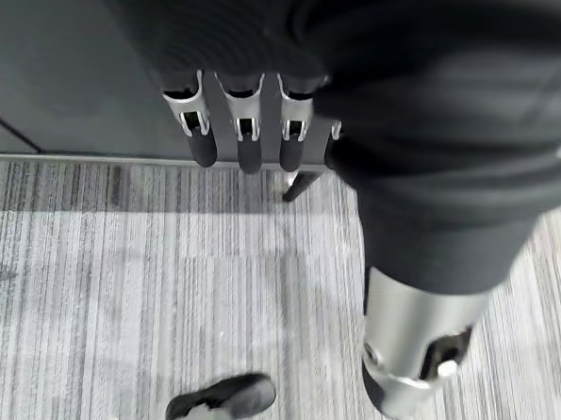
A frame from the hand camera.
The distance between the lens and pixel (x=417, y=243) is 7.3 centimeters.
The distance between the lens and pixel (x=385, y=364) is 9.0 centimeters.
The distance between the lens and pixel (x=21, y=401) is 49.0 centimeters.
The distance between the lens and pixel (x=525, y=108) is 5.2 centimeters.
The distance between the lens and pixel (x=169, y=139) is 24.5 centimeters.
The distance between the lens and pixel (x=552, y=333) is 70.9 centimeters.
